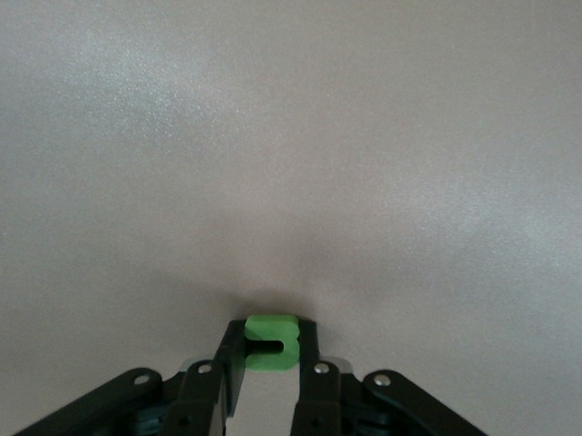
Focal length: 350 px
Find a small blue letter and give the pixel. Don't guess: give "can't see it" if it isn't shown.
can't see it
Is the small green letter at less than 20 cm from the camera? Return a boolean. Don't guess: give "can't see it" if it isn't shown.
true
